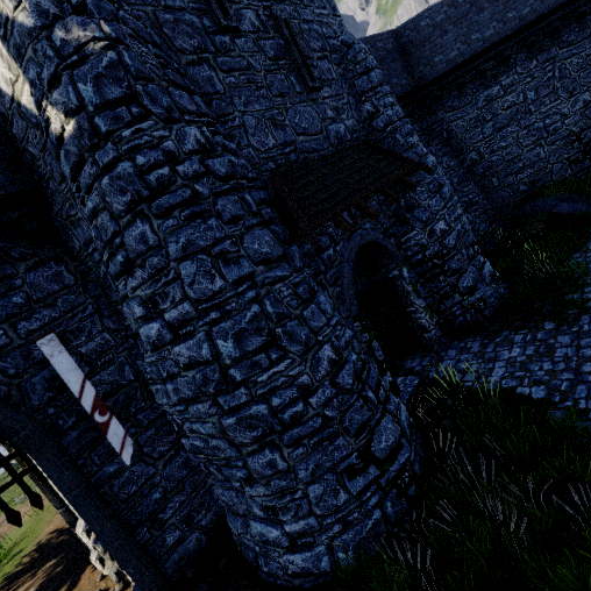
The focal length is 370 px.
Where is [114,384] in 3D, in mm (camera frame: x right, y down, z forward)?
(-3912, 1945, 7957)

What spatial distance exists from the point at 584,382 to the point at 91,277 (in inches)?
415

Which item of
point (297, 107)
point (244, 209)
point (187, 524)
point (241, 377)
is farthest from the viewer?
point (297, 107)

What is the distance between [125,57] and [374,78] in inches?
333

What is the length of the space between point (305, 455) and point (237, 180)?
4.79 meters

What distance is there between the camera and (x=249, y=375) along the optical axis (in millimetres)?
5728

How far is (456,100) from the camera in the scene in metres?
17.4

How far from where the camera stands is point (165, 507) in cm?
806

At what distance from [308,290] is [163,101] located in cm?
376

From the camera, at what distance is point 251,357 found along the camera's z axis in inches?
227

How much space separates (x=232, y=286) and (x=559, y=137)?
61.0 ft

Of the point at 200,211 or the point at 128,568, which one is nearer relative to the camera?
the point at 200,211

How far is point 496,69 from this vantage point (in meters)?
16.9

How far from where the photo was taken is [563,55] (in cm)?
1640

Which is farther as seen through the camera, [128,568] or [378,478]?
[128,568]

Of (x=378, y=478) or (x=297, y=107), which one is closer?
(x=378, y=478)

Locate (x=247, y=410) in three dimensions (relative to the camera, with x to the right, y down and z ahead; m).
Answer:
(-0.77, 1.83, 5.82)

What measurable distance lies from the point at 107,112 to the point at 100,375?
16.7 feet

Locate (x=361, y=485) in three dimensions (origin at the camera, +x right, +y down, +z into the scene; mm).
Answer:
(1123, 3277, 6215)

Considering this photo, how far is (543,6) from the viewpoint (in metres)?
15.7

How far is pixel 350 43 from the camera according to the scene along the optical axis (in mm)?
11599

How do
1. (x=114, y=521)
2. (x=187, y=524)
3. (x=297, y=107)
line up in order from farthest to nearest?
(x=297, y=107) → (x=187, y=524) → (x=114, y=521)

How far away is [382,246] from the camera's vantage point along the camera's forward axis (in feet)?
34.8
